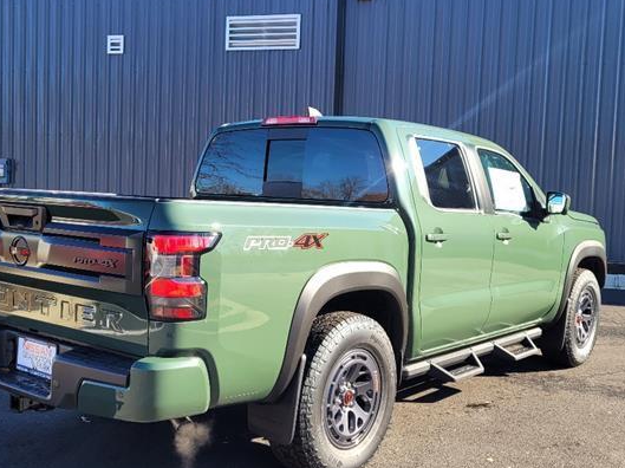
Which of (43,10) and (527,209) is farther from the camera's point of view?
(43,10)

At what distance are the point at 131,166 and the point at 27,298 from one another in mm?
12281

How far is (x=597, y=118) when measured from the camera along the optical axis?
1237 centimetres

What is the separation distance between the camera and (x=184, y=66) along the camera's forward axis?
1446cm

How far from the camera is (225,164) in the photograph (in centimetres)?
462

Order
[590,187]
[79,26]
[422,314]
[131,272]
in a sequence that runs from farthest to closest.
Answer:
[79,26] → [590,187] → [422,314] → [131,272]

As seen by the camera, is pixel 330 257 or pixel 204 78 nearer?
pixel 330 257

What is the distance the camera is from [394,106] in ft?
43.6

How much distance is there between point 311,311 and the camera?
10.3ft

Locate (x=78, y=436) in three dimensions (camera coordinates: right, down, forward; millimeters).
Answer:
(-1465, 1269, 4007)

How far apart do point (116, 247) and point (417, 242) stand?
180 cm

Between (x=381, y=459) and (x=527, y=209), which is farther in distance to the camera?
(x=527, y=209)

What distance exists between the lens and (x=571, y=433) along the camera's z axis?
4237 millimetres

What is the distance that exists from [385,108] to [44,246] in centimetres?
1100

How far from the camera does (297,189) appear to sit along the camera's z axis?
4.20 m

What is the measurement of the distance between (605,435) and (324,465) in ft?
6.69

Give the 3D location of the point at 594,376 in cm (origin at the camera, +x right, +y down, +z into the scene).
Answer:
(239, 121, 557)

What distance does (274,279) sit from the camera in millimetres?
2951

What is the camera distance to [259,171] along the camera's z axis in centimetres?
441

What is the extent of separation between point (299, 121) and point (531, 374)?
309 centimetres

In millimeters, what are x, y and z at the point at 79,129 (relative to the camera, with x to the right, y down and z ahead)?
(-5562, -2498, 15302)

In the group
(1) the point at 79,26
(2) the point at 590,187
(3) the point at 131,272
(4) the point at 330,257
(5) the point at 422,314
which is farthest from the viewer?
(1) the point at 79,26

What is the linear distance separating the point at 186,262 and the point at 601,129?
457 inches
